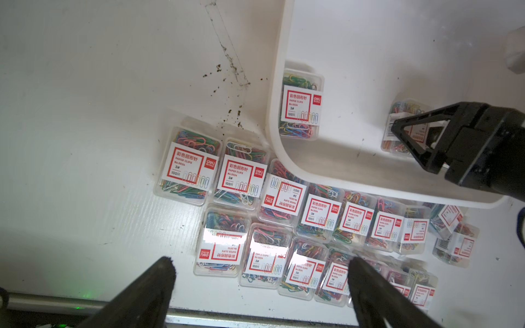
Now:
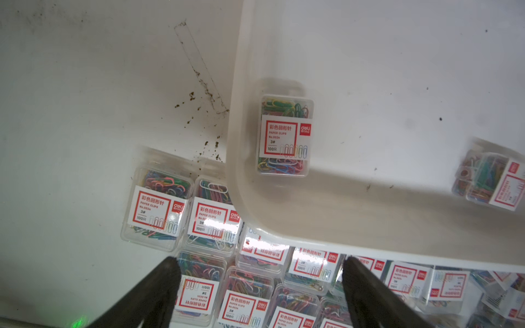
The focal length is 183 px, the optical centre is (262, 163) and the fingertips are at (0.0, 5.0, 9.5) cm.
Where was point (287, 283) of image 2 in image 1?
[299, 235]
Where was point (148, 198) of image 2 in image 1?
[183, 154]
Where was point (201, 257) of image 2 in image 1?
[227, 214]
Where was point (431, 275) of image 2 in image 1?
[404, 223]
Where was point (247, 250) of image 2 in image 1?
[268, 203]
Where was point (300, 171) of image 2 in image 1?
[311, 136]
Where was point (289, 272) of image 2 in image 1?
[301, 222]
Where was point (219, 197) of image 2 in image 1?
[243, 157]
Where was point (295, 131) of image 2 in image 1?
[309, 100]
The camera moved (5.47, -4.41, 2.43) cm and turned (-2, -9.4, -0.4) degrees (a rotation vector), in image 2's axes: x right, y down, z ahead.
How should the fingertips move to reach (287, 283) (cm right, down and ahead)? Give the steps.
Same point in image 1: (299, 235)
Lens distortion: small
Corrected for the turn = (299, 235) rotated by (2, 9.4, 0.4) degrees = (330, 231)
Disparity in y = 231 - 283 = -52 px
Pixels from centre = 231 - 163 = 68 px
Depth = (focal length * move down - pixels from centre * move ahead) / disparity = (183 * (-4.41) - 68 * 2.43) / (-52) = (-807.03 - 165.24) / (-52) = -972.27 / (-52) = 18.7 cm
Right of the camera ≈ 2.6 cm
Down from the camera ≈ 11.5 cm
From the fingertips = (right, down, depth) - fingertips = (2.6, 11.5, 18.7) - (0.0, 5.0, 9.5) = (2.6, 6.5, 9.2) cm
If I closed now, would that point be between the fingertips? no
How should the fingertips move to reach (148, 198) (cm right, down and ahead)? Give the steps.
Same point in image 1: (183, 154)
Lens distortion: small
Corrected for the turn = (183, 154) rotated by (2, 9.4, 0.4) degrees = (216, 148)
Disparity in x = 216 - 148 = 68 px
Pixels from centre = 216 - 262 = -46 px
Depth = (focal length * move right - pixels from centre * move ahead) / disparity = (183 * 5.47 - (-46) * 2.43) / 68 = (1001.01 - (-111.78)) / 68 = 1112.79 / 68 = 16.4 cm
Right of the camera ≈ -10.2 cm
Down from the camera ≈ 2.9 cm
From the fingertips = (right, down, depth) - fingertips = (-10.2, 2.9, 16.4) - (0.0, 5.0, 9.5) = (-10.2, -2.1, 6.9) cm
If I closed now, would that point be between the fingertips? no
